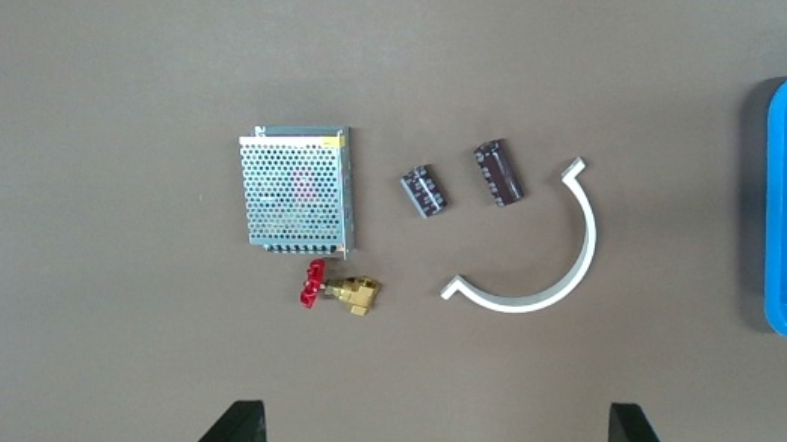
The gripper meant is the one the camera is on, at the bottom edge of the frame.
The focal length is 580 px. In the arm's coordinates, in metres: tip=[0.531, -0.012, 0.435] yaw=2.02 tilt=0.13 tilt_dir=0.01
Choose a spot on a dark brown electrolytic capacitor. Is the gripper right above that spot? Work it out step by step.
Dark brown electrolytic capacitor: pixel (493, 163)
Spot straight below the gripper: (487, 188)
Error right in the picture ≈ 0.007 m
Error up in the picture ≈ 0.026 m
Picture right, in the arm's axes = (cos(yaw), sin(yaw)) = (cos(2.02), sin(2.02)) = (-0.434, 0.901)
Picture up, in the arm's axes = (-sin(yaw), cos(yaw)) = (-0.901, -0.434)
Move = error right × picture right + error up × picture up = 0.007 × (-0.434, 0.901) + 0.026 × (-0.901, -0.434) = (-0.026, -0.005) m
Goal = tip + move = (0.531, -0.012) + (-0.026, -0.005) = (0.505, -0.017) m
Length of the move = √((-0.026)² + (-0.005)²) = 0.026 m
Lined up (within 0.02 m)? 0.026 ≥ 0.02, so no
